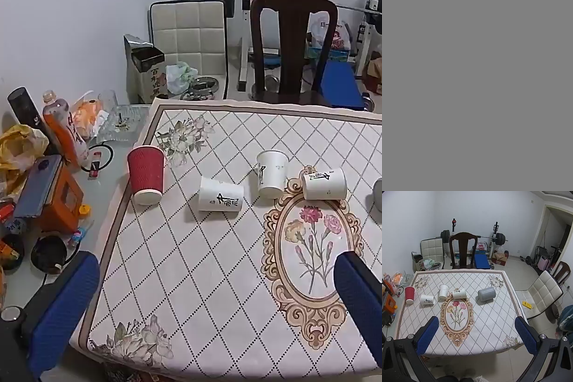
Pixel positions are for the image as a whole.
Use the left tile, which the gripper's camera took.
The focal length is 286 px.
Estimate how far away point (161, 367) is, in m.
0.42
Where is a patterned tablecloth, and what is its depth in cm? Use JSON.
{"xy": [212, 273], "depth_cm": 53.2}
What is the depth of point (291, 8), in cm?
118.9
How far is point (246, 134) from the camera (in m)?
0.78
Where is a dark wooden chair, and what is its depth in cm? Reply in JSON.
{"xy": [289, 49], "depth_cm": 132.0}
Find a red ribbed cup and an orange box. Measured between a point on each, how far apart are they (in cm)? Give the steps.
Red ribbed cup: pixel (145, 175), depth ≈ 61.5 cm
Orange box: pixel (59, 203), depth ≈ 54.0 cm
Gap across the image ≈ 18.7 cm
Depth gap = 61.5 - 54.0 = 7.5 cm
Distance = sqrt(gap across the image^2 + depth gap^2) = sqrt(18.7^2 + 7.5^2) = 20.1 cm
